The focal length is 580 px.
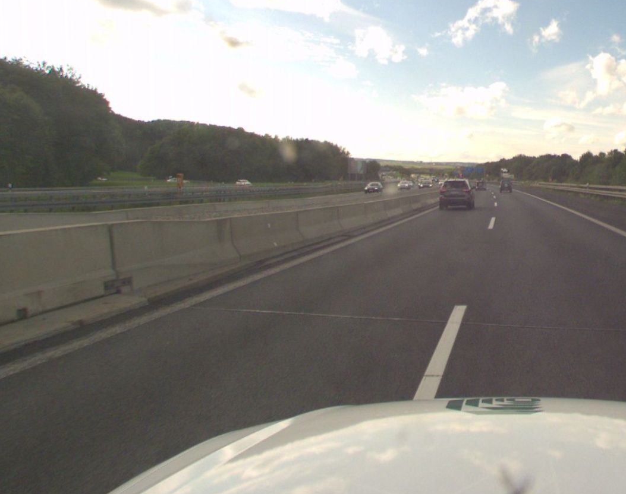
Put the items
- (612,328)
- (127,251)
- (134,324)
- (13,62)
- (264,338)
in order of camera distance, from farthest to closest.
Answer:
(13,62) → (127,251) → (134,324) → (264,338) → (612,328)

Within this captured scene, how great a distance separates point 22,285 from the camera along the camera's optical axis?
756cm

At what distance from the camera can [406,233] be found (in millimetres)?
17524

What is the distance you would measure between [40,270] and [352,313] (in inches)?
137

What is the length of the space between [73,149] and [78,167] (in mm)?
2421

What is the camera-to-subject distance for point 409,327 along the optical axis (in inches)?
245

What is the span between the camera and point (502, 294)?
7487 millimetres

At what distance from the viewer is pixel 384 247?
1405cm

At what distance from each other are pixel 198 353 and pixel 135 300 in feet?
9.18

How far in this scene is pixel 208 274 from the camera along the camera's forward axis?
10575 mm

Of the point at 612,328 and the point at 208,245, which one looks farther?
the point at 208,245

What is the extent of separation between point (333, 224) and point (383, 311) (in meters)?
11.2

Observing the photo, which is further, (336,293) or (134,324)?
(336,293)

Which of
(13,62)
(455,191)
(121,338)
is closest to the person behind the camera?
(121,338)

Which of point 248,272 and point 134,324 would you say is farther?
point 248,272

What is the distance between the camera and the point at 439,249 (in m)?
13.1

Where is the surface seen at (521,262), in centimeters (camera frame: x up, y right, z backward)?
(-35, 385, -1022)

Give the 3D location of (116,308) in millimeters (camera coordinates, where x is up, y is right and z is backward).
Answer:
(-674, -2153, -7996)

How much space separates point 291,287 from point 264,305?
133cm

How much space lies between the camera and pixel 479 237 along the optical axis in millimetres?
15153

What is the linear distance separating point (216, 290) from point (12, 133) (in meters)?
67.6

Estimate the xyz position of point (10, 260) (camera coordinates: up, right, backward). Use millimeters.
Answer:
(-81, -2983, -7372)

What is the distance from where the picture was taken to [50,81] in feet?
259
